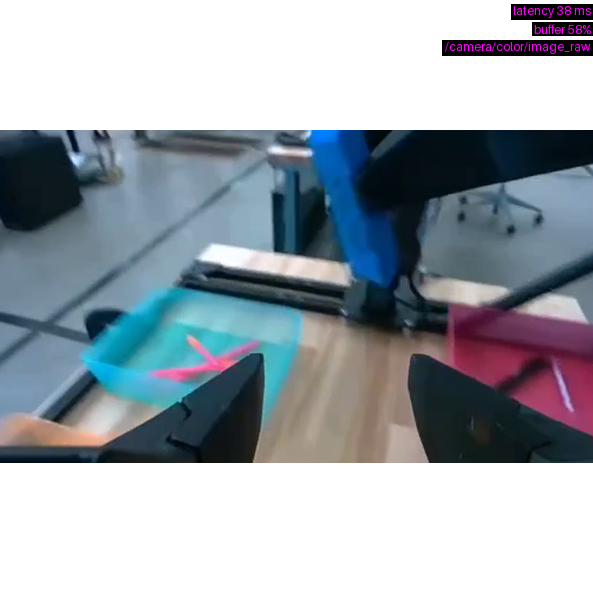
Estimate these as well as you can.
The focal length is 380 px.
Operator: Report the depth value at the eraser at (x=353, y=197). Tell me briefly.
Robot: The eraser at (x=353, y=197) is at a depth of 4.4 inches.
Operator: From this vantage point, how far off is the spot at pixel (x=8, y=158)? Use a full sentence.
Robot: In this image, the depth of the spot at pixel (x=8, y=158) is roughly 111.7 inches.
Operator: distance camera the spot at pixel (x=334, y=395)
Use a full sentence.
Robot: Seen from the camera, the spot at pixel (x=334, y=395) lies at a depth of 21.0 inches.
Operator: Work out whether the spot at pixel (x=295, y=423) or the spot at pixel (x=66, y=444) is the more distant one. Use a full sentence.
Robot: Depth comparison of the spot at pixel (x=295, y=423) and the spot at pixel (x=66, y=444): the farther is the spot at pixel (x=295, y=423).
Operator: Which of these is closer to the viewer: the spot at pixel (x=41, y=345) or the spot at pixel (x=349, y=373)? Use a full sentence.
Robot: The nearer to the camera, of the spot at pixel (x=41, y=345) and the spot at pixel (x=349, y=373), is the spot at pixel (x=349, y=373).
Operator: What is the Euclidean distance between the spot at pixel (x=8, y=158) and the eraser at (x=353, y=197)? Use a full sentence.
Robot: A string stretched from the spot at pixel (x=8, y=158) to the eraser at (x=353, y=197) would measure 140.7 inches.
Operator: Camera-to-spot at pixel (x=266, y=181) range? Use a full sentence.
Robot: By my estimate, the spot at pixel (x=266, y=181) is 159.8 inches from the camera.
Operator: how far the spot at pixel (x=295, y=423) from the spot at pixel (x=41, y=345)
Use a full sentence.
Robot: The vector from the spot at pixel (x=295, y=423) to the spot at pixel (x=41, y=345) has a length of 79.4 inches.
